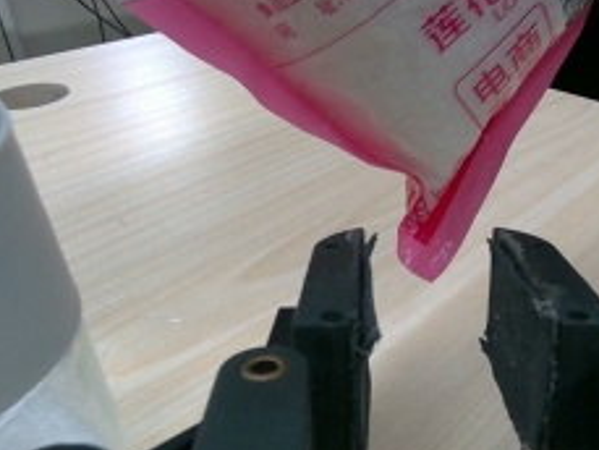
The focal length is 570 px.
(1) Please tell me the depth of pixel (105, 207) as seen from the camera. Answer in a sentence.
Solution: Measured from the camera, pixel (105, 207) is 10.5 in away.
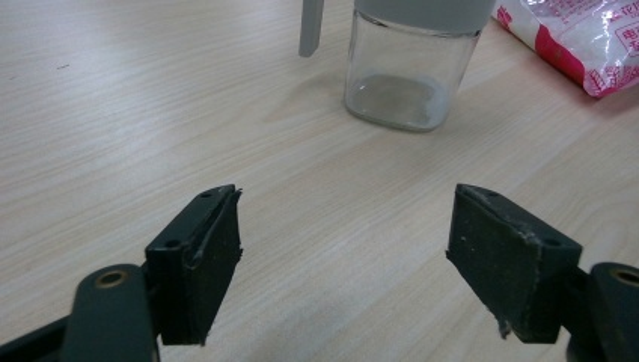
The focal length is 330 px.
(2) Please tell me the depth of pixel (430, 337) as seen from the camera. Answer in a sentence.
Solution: Measured from the camera, pixel (430, 337) is 5.0 in away.
